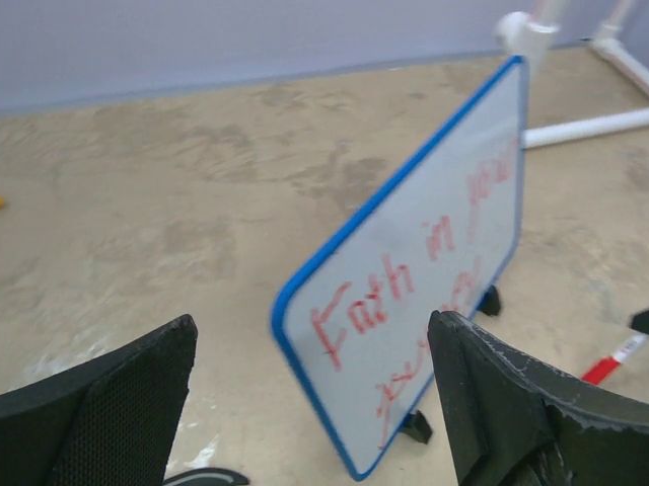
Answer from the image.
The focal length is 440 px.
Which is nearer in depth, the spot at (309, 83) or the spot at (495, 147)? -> the spot at (495, 147)
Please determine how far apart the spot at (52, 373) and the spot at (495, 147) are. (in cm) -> 41.0 cm
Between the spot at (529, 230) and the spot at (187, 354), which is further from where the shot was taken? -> the spot at (529, 230)
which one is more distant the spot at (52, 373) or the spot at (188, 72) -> the spot at (188, 72)
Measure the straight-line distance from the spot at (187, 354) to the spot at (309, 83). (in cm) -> 56.4 cm
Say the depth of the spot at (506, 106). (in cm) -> 33.4 cm
